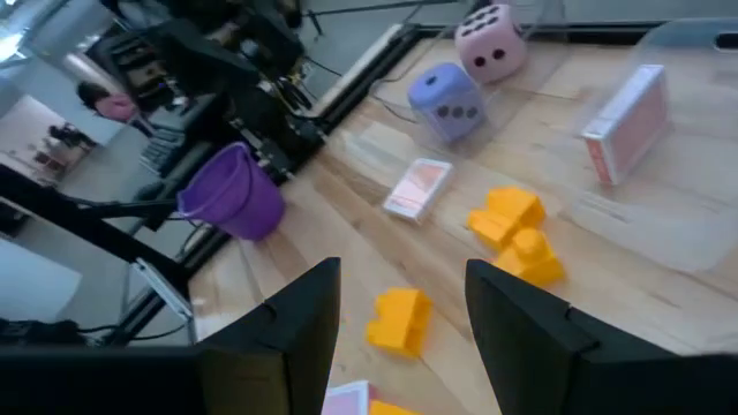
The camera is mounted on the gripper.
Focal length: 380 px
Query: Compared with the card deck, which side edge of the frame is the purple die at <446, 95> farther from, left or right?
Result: right
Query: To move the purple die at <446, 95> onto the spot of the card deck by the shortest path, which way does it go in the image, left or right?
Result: right
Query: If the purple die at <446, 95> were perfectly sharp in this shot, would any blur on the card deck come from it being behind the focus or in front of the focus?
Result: in front of the focus
